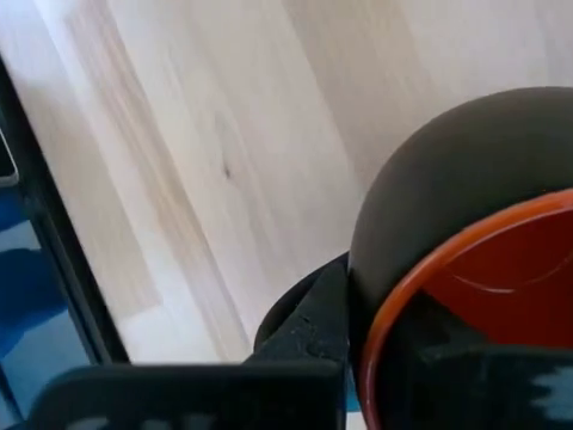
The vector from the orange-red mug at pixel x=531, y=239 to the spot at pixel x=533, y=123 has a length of 0.066 metres.
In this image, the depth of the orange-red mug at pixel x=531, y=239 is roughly 0.126 metres.
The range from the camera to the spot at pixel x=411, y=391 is 0.063 metres.
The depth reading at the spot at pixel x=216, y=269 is 0.226 metres.
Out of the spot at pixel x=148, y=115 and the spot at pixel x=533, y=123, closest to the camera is the spot at pixel x=533, y=123.
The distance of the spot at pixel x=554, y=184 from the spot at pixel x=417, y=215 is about 0.025 metres.
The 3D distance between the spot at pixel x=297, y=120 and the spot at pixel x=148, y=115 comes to 0.092 metres.
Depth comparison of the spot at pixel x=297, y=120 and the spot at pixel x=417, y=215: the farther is the spot at pixel x=297, y=120.
